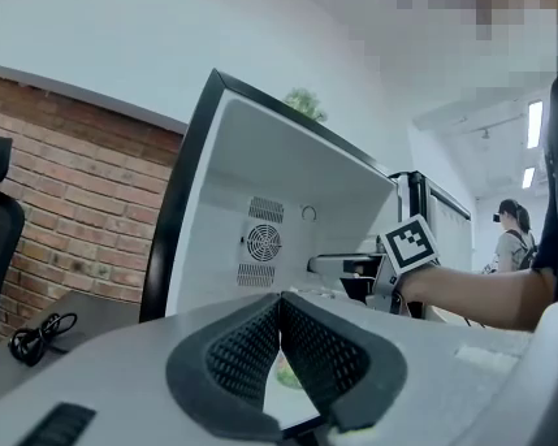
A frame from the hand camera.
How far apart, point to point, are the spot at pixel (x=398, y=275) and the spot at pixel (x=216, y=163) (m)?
Straight line: 0.351 metres.
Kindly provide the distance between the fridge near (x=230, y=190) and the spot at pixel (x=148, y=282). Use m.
About 0.287 metres, straight-line.
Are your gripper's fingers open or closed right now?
My gripper's fingers look closed, with their tips nearly touching.
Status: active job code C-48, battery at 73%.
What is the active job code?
The active job code is C-48.
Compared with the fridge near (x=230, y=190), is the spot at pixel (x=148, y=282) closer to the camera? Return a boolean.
true
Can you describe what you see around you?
I'm looking across a grey surface at a white, open compartment with a dark edge and a round vent inside. A person's arm reaches in from the right beside a device with a black-and-white square marker, and someone with a ponytail stands in the background. There's a brick wall on the left and a bit of green plant above the compartment.
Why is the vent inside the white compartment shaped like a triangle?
It isn't; the vent is round.
